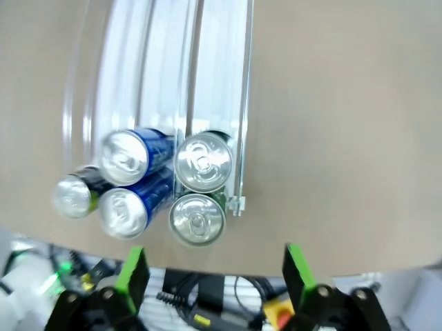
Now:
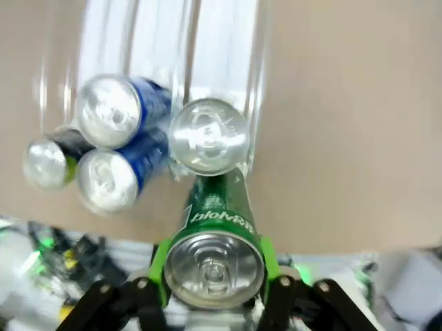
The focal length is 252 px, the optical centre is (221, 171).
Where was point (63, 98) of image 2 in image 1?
[84, 138]
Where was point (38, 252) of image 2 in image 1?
[56, 275]
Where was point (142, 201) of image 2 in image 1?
[152, 228]
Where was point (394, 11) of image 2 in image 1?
[375, 44]
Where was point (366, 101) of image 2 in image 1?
[351, 133]
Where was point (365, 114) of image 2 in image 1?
[351, 146]
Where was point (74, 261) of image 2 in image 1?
[91, 285]
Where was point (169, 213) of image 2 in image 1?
[177, 240]
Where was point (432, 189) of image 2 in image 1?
[425, 210]
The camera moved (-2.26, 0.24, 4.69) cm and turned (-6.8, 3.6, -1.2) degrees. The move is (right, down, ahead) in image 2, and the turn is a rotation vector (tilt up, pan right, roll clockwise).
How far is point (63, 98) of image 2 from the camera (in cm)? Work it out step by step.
Same point in image 1: (84, 138)
Lens distortion: too large to triangulate
Depth by eye: about 28.4 cm
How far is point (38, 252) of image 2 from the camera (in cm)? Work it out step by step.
Same point in image 1: (56, 275)
Lens distortion: too large to triangulate
Depth by eye: about 49.5 cm
